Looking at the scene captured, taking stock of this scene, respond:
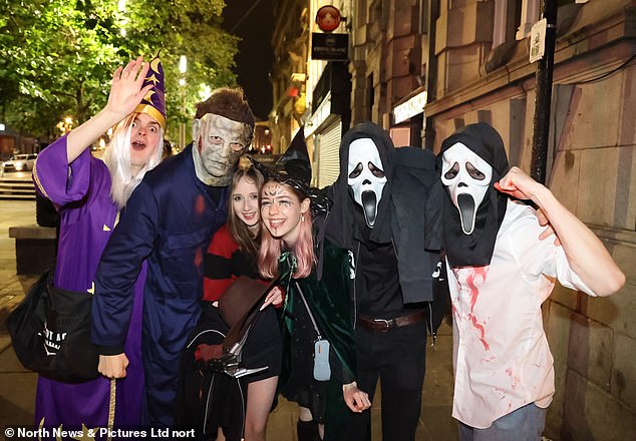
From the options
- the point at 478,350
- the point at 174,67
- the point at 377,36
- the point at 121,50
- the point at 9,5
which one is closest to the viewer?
the point at 478,350

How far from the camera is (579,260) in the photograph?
82.7 inches

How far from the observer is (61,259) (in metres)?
2.95

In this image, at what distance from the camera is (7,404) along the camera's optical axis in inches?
176

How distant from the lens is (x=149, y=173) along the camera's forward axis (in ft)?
9.90

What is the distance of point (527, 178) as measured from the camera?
221 centimetres

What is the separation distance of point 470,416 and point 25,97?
9.94 m

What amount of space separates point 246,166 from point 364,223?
0.81m

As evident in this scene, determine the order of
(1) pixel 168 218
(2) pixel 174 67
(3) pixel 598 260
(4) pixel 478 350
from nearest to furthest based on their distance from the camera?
(3) pixel 598 260
(4) pixel 478 350
(1) pixel 168 218
(2) pixel 174 67

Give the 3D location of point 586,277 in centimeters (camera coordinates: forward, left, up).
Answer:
(212, -105, -22)

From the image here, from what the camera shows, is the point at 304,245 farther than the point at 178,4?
No

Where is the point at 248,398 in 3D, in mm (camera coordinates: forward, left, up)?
(3055, 394, -1006)

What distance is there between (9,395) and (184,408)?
2.61m

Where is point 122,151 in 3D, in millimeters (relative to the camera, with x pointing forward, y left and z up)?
(3061, 1104, 389)

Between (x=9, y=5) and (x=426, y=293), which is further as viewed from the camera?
(x=9, y=5)

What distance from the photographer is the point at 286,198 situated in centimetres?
302

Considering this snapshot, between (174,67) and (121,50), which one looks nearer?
(121,50)

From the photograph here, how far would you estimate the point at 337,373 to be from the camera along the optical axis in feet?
9.78

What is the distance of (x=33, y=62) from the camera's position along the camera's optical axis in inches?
336

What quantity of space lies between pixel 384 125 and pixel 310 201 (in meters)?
10.4

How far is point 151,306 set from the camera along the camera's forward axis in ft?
9.90

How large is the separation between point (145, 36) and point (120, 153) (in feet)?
34.6

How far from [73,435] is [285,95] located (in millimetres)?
52408
